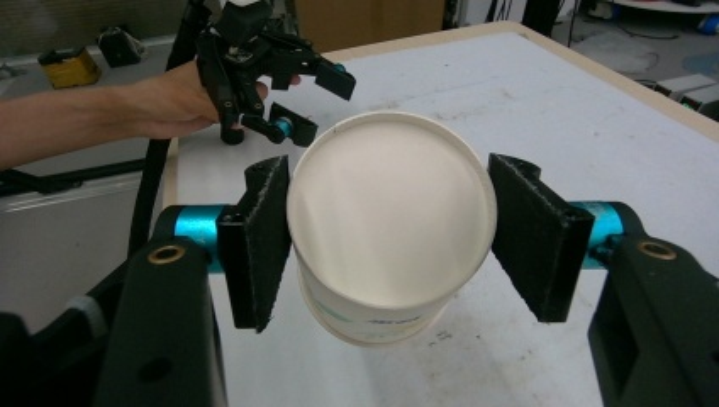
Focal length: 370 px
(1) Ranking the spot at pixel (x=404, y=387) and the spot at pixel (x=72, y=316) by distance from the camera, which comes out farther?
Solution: The spot at pixel (x=404, y=387).
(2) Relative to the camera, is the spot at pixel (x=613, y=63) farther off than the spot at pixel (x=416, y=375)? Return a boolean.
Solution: True
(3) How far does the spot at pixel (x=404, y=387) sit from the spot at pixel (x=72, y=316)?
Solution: 185 millimeters.
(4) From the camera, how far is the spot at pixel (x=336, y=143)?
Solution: 100 millimeters.
